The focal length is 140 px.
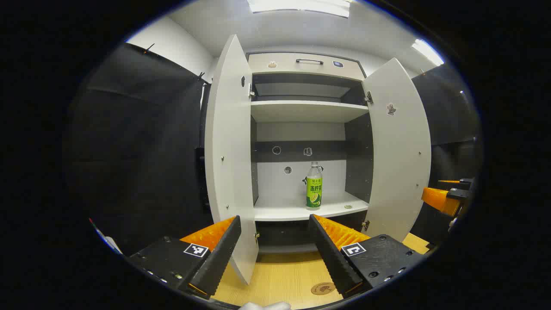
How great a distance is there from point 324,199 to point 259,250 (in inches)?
15.95

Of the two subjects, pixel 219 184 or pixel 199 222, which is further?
pixel 199 222

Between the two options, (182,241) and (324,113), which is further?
(324,113)

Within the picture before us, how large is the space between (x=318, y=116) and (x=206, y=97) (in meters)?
0.972

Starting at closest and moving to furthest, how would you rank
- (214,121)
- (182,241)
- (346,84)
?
1. (182,241)
2. (214,121)
3. (346,84)

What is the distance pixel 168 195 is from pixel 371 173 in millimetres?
1108

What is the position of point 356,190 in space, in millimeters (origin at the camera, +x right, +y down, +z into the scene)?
(381, 180, 589)

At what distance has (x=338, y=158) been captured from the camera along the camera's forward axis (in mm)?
712

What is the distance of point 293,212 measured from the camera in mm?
492

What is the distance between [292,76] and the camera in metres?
0.461

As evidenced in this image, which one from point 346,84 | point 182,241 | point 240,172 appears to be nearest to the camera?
point 182,241

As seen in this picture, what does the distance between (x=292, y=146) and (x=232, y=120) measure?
1.534 feet

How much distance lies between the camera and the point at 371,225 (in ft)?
1.293

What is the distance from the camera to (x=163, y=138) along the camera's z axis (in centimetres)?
63.1

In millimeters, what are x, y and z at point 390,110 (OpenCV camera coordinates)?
(360, -173, 310)

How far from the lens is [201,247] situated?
0.068 meters

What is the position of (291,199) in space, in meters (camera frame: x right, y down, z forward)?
(0.064, 0.232, 0.644)

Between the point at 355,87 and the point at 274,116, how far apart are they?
1.364 ft

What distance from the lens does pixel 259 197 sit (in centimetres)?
67.6

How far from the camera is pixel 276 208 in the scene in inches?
21.28

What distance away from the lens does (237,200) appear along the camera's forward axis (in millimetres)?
288

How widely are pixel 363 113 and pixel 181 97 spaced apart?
110.5 cm
